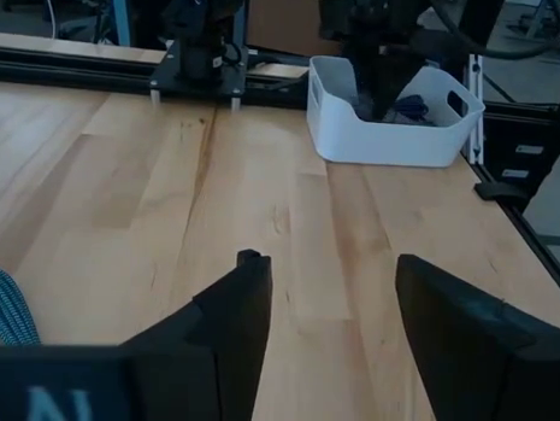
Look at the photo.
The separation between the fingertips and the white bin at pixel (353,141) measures 35 centimeters.
